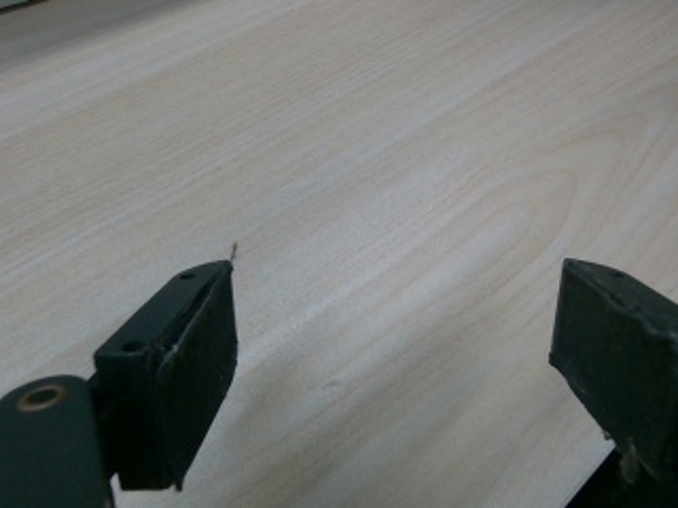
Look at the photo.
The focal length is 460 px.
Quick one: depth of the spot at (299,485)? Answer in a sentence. It's roughly 109 millimeters from the lens.
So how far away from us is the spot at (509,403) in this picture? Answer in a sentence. It's roughly 120 millimeters from the lens.
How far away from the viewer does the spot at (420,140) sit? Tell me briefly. Depth: 162 millimeters.
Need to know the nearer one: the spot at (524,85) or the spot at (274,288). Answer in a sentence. The closer one is the spot at (274,288).
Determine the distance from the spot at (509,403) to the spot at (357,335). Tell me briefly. Best guess: 44 millimeters.
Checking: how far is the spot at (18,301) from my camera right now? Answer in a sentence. It's 129 millimeters away.
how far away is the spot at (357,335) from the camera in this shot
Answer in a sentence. It's 127 millimeters away.
